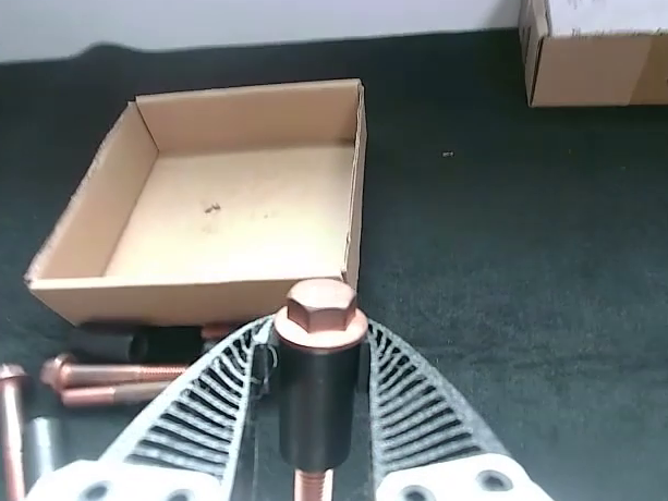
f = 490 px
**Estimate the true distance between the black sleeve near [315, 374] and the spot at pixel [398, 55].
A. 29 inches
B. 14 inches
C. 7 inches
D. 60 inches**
B

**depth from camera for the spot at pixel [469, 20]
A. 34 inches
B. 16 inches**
B

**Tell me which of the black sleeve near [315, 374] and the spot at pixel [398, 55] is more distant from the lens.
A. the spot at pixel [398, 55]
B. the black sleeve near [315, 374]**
A

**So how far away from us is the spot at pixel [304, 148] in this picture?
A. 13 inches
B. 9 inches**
A

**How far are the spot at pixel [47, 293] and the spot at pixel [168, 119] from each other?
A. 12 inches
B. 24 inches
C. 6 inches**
C

